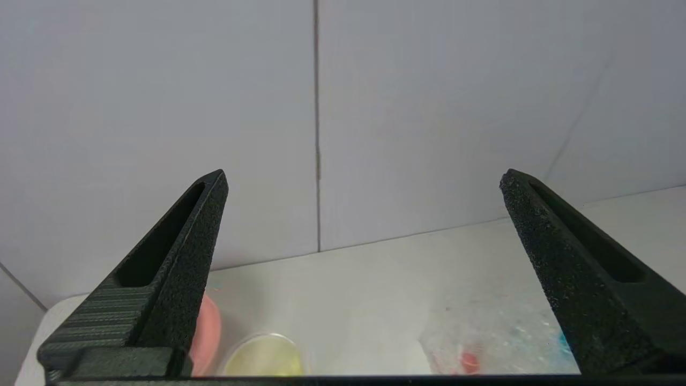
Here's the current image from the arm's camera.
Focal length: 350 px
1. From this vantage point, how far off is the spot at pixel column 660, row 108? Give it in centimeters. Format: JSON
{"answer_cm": 54.6}
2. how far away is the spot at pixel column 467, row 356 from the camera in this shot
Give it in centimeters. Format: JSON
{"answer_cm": 44.9}
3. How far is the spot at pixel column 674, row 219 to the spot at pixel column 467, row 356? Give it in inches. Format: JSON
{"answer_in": 21.2}
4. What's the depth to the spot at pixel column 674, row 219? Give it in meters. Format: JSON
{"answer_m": 0.654}
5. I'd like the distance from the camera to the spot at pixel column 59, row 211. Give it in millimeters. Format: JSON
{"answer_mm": 400}
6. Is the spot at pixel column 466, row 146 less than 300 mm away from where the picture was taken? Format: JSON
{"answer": false}
